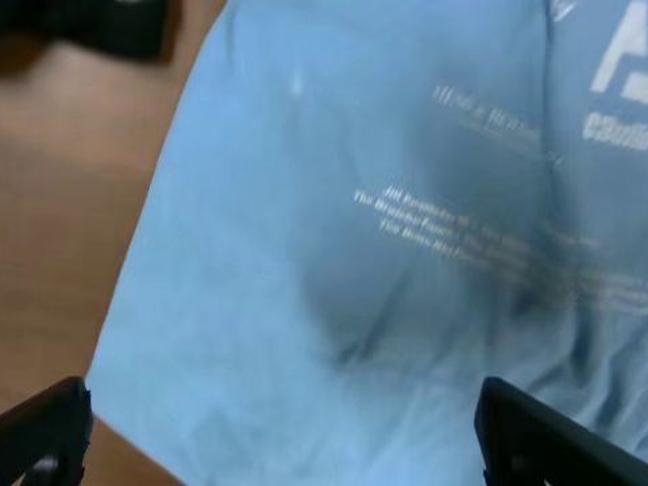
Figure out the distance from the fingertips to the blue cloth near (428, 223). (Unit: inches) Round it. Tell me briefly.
My estimate: 7 in.
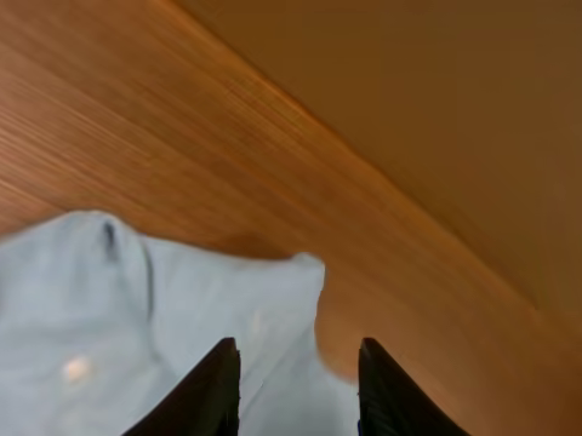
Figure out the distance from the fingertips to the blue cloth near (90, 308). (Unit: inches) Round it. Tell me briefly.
My estimate: 8 in.
